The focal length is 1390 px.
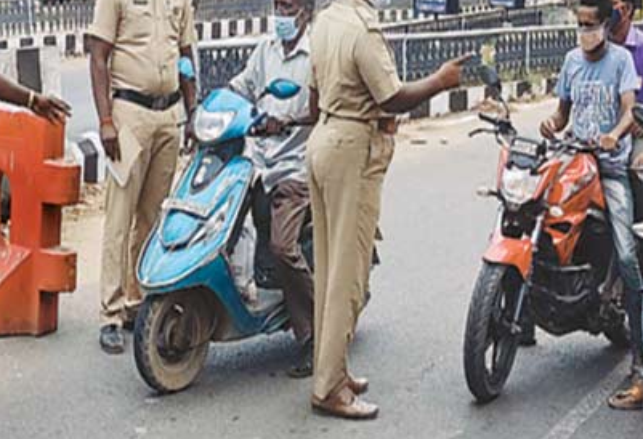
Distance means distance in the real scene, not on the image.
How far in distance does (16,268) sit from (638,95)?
3.16 metres

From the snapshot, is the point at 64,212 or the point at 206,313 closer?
the point at 206,313

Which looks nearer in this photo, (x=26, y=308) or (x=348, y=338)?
(x=348, y=338)

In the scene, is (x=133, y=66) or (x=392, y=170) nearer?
(x=133, y=66)

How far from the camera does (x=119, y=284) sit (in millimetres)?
6874

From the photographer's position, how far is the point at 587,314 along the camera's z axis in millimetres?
6166

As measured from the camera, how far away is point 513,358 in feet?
20.4

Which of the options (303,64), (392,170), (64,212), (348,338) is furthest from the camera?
(392,170)

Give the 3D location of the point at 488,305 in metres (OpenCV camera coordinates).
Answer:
(0.68, 0.35, 5.71)

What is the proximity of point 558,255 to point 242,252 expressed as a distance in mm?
1383

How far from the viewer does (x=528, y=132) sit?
16526 millimetres

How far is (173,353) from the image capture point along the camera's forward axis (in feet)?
20.0

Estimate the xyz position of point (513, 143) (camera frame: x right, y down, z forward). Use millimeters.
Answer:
(821, -324, 5906)

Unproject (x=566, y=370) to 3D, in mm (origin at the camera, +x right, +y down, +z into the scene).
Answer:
(1157, 715, 6570)

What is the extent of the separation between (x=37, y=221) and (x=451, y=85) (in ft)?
8.41

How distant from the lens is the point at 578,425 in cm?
580

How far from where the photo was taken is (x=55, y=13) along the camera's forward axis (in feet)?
88.3

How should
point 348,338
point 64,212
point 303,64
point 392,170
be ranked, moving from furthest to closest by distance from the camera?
point 392,170
point 64,212
point 303,64
point 348,338

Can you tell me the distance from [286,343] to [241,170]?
4.00 feet

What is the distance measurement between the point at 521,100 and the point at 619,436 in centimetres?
1481

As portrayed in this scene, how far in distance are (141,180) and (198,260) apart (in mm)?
1163

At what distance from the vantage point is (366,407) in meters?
5.87

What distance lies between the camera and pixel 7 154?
22.8ft
